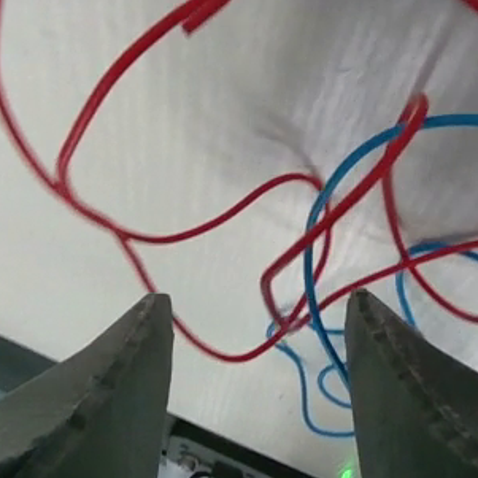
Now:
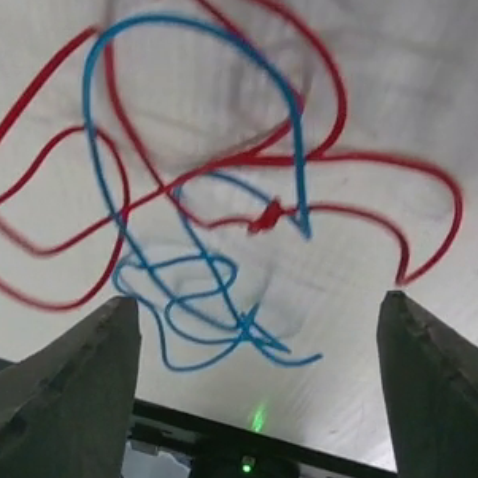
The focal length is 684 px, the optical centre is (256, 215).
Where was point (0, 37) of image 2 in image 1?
[258, 74]
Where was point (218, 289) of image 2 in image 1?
hidden
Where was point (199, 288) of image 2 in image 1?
hidden
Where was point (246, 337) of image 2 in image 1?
hidden
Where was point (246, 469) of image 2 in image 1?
out of view
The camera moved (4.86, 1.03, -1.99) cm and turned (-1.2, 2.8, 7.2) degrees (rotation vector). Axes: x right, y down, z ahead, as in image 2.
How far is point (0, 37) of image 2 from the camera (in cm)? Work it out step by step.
Match in image 1: (258, 74)
Lens distortion: small
With the camera's turn undone = (258, 74) rotated by (1.2, -2.8, -7.2) degrees = (206, 62)
Disparity in x = 206 - 0 = 206 px
Pixels from centre = 206 - 256 = -50 px
Depth = (focal length * move right - pixels from centre * move ahead) / disparity = (684 * 4.86 - (-50) * (-1.99)) / 206 = (3324.24 - 99.5) / 206 = 3224.74 / 206 = 15.7 cm
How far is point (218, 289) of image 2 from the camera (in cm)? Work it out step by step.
Match in image 1: hidden, so can't triangulate
Depth ≈ 23.8 cm
